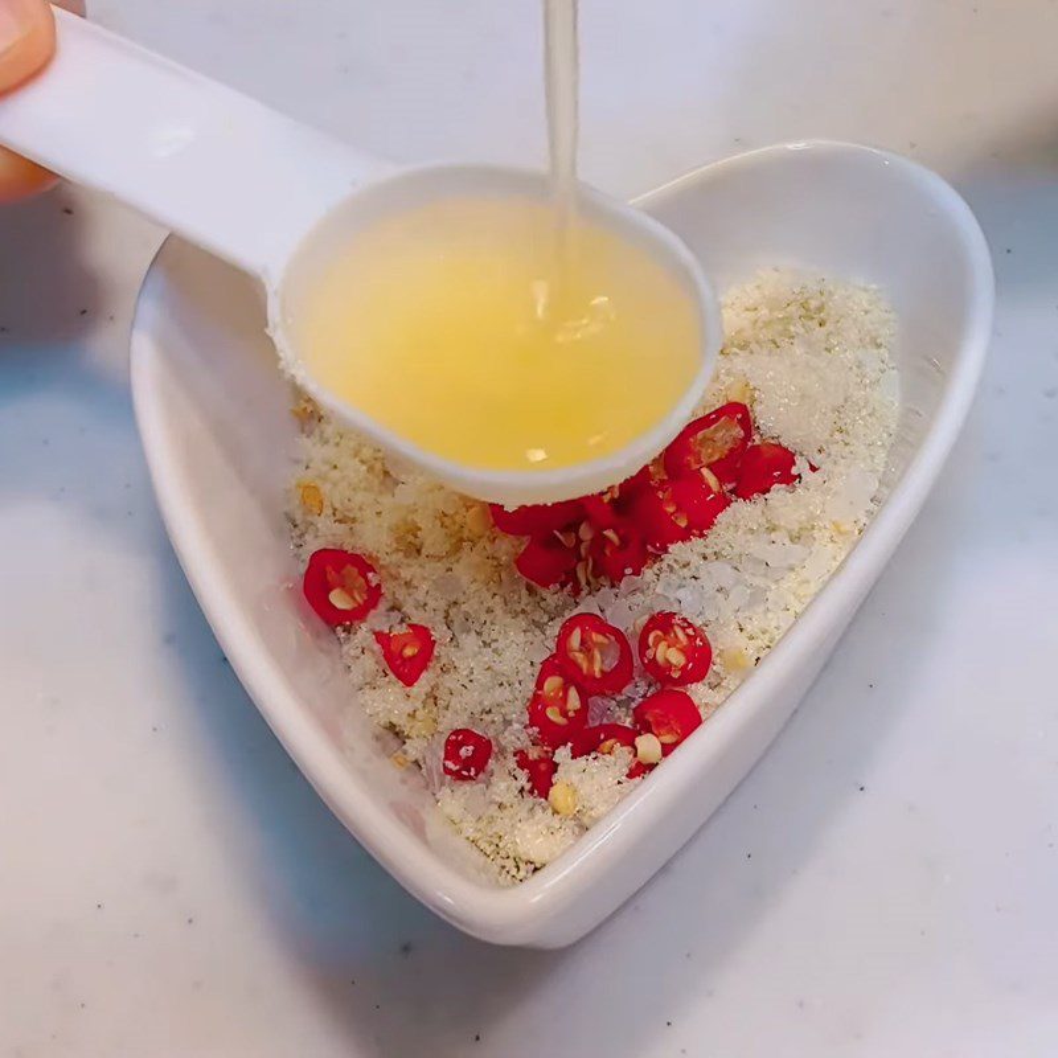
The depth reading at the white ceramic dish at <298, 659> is seven inches.
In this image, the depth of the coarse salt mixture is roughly eight inches.
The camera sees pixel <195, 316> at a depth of eight inches.
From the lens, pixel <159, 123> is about eight inches away.
